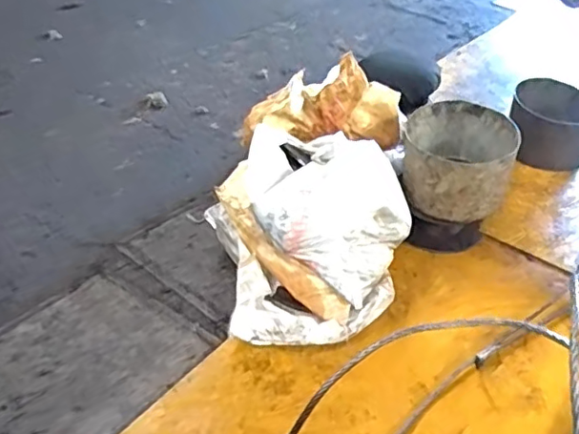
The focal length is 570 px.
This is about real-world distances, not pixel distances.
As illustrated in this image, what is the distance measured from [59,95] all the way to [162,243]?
79.6 centimetres

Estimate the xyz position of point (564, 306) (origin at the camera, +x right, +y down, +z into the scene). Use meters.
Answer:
(0.670, 0.220, 1.315)

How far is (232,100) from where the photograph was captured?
2.133 m

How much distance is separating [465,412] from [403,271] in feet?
1.320

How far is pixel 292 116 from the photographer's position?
4.764 feet

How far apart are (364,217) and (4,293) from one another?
79.5cm

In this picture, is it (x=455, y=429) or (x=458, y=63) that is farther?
(x=458, y=63)

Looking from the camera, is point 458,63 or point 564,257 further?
point 458,63

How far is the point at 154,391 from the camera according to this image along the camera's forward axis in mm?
1155

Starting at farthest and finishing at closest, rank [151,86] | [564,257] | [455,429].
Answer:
1. [151,86]
2. [564,257]
3. [455,429]

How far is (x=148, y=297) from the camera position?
1.343 metres

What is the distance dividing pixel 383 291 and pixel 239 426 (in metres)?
0.434

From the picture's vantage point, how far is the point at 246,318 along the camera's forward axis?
4.108 feet

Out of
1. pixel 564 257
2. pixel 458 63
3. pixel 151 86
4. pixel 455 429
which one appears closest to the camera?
pixel 455 429

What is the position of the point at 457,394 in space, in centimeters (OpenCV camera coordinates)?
(34.7, 36.7, 114.2)

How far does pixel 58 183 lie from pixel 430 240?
1.020 m

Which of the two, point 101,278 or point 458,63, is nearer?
point 101,278

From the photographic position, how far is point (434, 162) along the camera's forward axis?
4.313 ft

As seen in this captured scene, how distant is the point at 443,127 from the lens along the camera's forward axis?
1511 millimetres

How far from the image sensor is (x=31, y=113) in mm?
1891

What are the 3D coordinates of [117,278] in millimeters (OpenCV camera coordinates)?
(-390, 141, 1382)

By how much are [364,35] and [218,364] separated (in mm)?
1869

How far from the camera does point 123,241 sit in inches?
58.24
